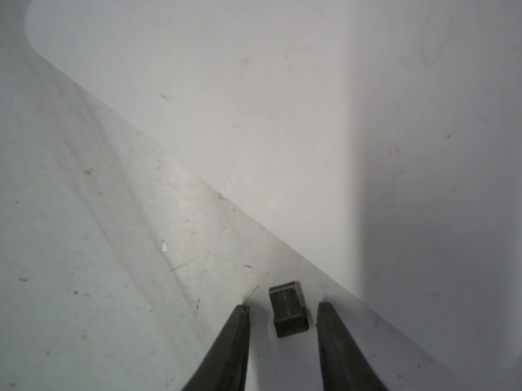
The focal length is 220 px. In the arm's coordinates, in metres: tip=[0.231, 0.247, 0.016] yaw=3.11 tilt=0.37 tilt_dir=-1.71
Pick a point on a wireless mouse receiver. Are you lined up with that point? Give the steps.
Wireless mouse receiver: at (289, 309)
Going straight down, the gripper lands at: (282, 315)
Offset right in the picture ≈ 0.003 m
Offset up in the picture ≈ 0.003 m
Picture right, in the arm's axes = (cos(yaw), sin(yaw)) = (cos(3.11), sin(3.11)) = (-1.000, 0.032)
Picture up, in the arm's axes = (-sin(yaw), cos(yaw)) = (-0.032, -1.000)
Move = offset right * picture right + offset up * picture up = 0.003 * (-1.000, 0.032) + 0.003 * (-0.032, -1.000) = (-0.003, -0.003) m
Target = tip + move = (0.231, 0.247) + (-0.003, -0.003) = (0.228, 0.244) m
Length of the move = sqrt((-0.003)^2 + (-0.003)^2) = 0.004 m
Lined up (within 0.02 m)? 0.004 < 0.02, so yes
